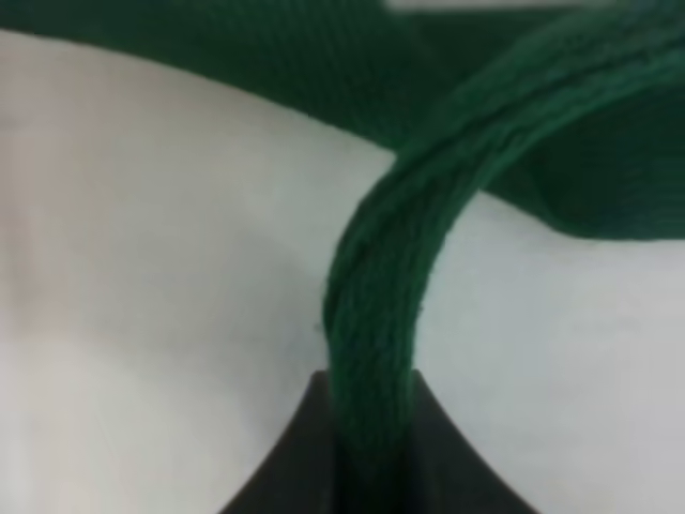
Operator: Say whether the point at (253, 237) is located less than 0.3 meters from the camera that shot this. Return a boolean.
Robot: true
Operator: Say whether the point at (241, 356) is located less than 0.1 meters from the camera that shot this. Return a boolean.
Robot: false
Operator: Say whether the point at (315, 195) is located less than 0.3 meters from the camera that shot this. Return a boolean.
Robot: true
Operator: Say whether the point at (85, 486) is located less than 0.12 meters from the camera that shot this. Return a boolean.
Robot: false
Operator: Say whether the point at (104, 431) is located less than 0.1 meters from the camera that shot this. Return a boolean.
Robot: false
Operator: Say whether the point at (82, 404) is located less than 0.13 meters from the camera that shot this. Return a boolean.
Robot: false
